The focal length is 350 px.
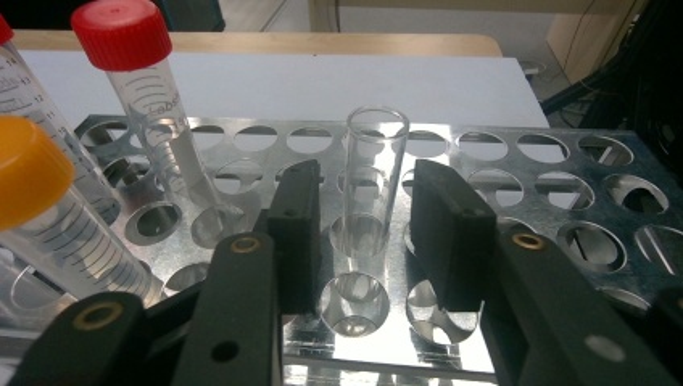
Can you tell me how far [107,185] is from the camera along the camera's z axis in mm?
131

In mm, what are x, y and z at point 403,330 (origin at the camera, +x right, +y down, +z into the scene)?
(16, 36, 91)

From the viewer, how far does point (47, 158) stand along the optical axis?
0.064 m

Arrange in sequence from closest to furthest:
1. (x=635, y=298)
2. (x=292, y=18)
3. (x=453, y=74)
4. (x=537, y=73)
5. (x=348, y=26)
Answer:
(x=635, y=298)
(x=453, y=74)
(x=537, y=73)
(x=348, y=26)
(x=292, y=18)

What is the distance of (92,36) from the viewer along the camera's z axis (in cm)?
8.4

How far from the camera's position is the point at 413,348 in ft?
0.287

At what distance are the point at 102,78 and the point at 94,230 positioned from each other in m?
0.340

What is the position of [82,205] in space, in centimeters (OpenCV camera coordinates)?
(-5.7, 0.3, 7.7)

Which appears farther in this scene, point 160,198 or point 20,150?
point 160,198

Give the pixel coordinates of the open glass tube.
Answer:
(371,188)

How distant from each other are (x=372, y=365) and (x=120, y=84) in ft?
0.329

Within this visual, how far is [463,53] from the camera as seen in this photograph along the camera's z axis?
0.390m

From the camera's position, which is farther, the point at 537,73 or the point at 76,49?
the point at 537,73

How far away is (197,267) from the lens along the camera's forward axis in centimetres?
10.6

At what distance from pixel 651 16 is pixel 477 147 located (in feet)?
3.595

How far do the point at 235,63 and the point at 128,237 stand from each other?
28.1cm

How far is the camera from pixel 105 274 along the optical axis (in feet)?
0.285

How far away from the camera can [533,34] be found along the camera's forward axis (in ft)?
6.393
